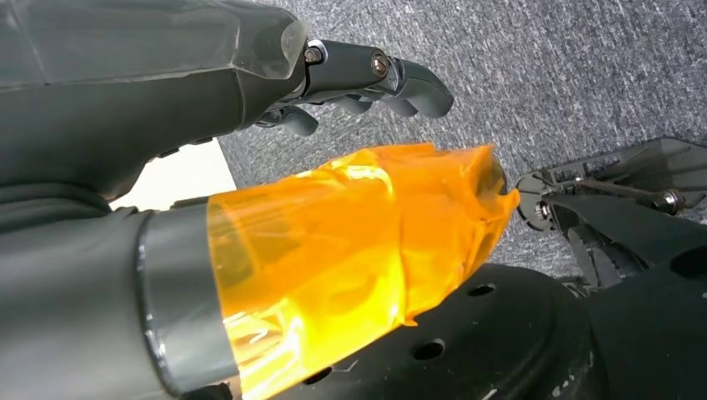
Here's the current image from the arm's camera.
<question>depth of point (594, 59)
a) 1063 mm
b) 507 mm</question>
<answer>b</answer>
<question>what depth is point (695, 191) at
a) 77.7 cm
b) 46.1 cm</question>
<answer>b</answer>
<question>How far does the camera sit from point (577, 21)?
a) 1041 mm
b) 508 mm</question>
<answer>b</answer>
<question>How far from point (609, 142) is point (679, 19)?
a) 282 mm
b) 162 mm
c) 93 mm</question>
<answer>b</answer>
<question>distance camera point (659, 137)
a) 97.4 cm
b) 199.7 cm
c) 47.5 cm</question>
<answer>c</answer>
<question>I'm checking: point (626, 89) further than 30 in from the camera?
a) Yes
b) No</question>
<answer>b</answer>
